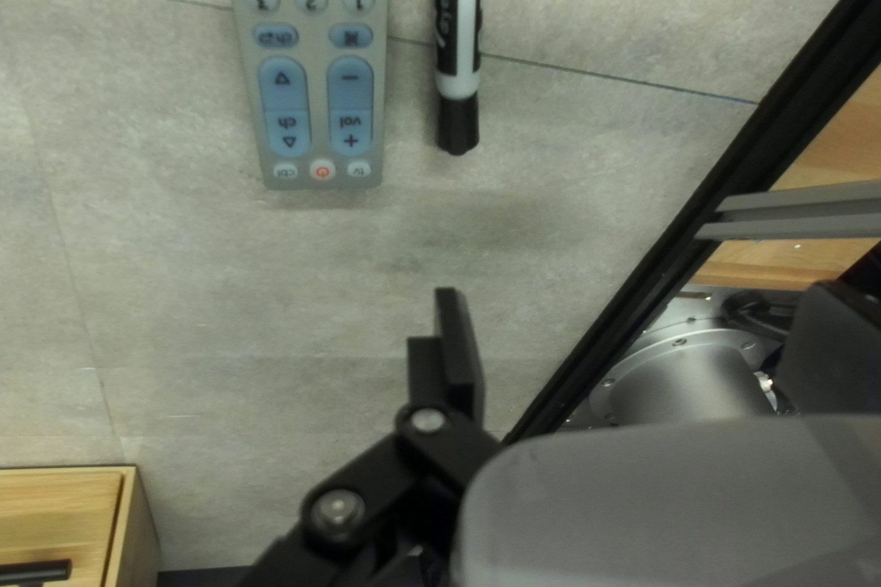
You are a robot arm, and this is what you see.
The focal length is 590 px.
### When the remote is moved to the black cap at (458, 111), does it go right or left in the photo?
right

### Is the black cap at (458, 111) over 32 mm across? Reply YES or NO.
NO

